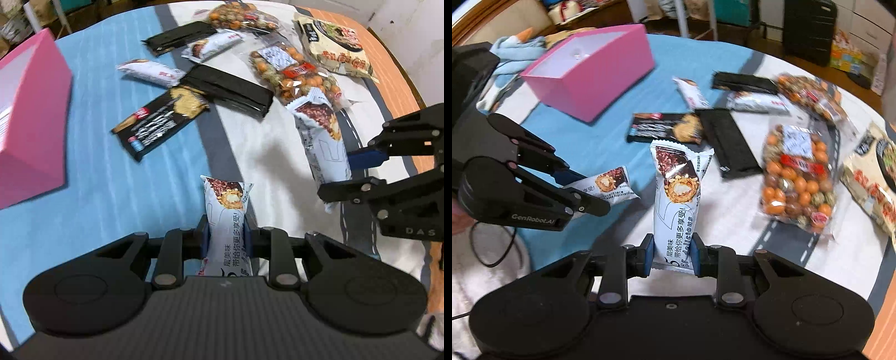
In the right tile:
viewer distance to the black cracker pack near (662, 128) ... 29.3 centimetres.
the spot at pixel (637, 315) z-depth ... 5.1 centimetres.
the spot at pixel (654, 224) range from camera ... 13.3 centimetres.
